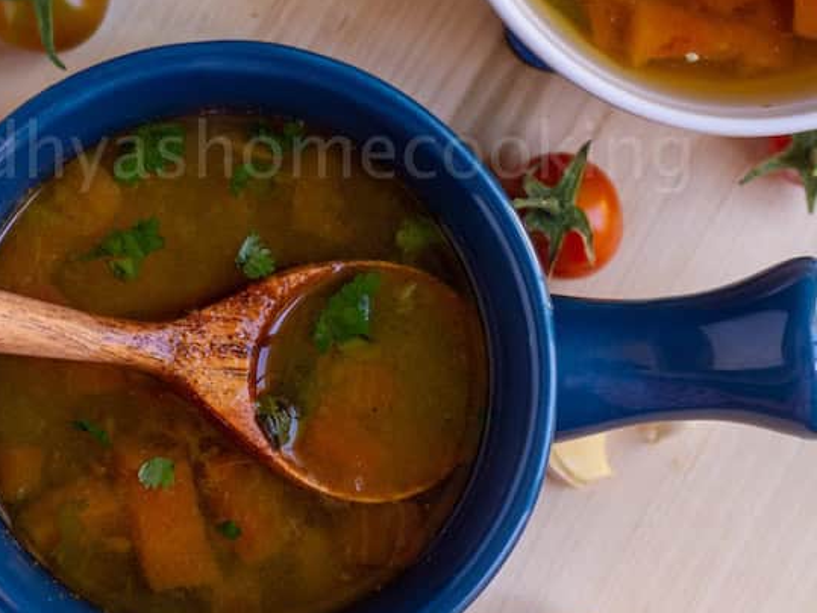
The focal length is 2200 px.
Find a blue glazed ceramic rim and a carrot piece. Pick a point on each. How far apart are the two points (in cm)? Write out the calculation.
Blue glazed ceramic rim: pixel (381, 610), depth ≈ 38.1 cm
Carrot piece: pixel (701, 38), depth ≈ 39.4 cm
Offset across the image ≈ 11.5 cm
Depth offset = 39.4 - 38.1 = 1.3 cm
Distance = √(offset across the image² + depth offset²) = √(11.5² + 1.3²) = 11.6 cm
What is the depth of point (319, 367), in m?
0.392
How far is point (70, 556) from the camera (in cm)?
39.2
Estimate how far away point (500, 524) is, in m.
0.366
